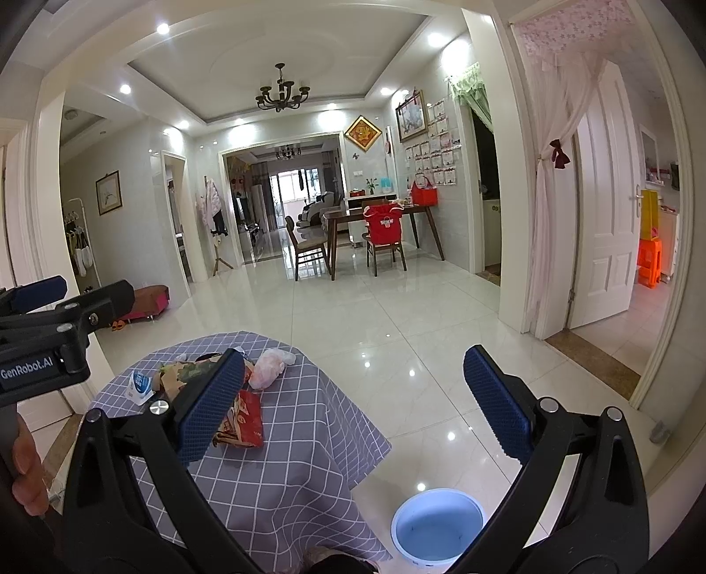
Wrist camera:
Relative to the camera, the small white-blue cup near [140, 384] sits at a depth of 39cm.
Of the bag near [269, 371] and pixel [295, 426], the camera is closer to pixel [295, 426].
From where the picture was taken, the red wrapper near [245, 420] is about 30cm away.
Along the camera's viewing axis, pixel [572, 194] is 116cm out.
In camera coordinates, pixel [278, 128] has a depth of 399cm.
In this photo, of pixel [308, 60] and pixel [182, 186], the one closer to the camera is pixel [308, 60].
